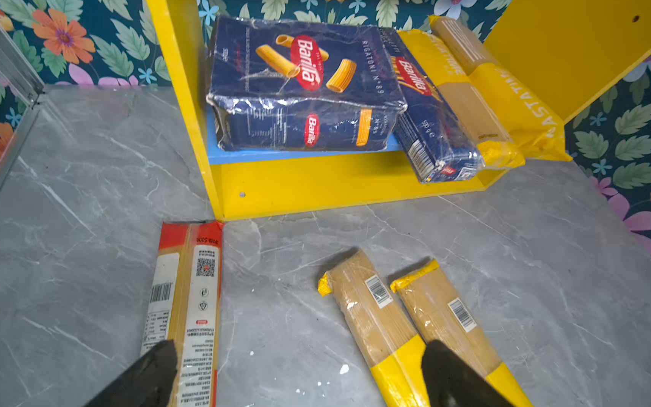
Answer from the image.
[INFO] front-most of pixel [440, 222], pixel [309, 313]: Pixel [309, 313].
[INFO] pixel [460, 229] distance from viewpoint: 47.6 cm.
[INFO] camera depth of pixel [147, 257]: 33.9 cm.
